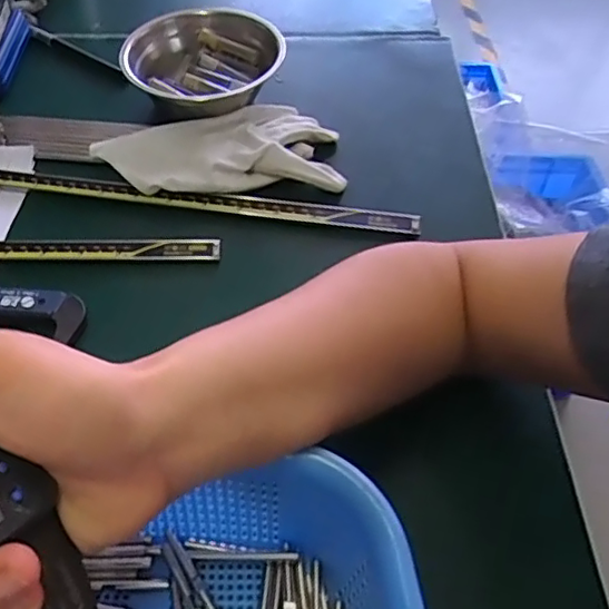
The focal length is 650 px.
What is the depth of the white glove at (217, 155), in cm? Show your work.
Endpoints: (92, 144), (335, 142)
Real size ≈ 18.3 cm
Apparent size = √((335 - 92)² + (144 - 142)²) = 243 px
Distance from the camera = focal length · real size / apparent size = 650 · 18.3 / 243 = 49.0 cm
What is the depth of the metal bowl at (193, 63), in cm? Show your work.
Endpoints: (118, 64), (287, 50)
Real size ≈ 14.0 cm
Apparent size = √((287 - 118)² + (64 - 50)²) = 170 px
Distance from the camera = focal length · real size / apparent size = 650 · 14.0 / 170 = 53.5 cm
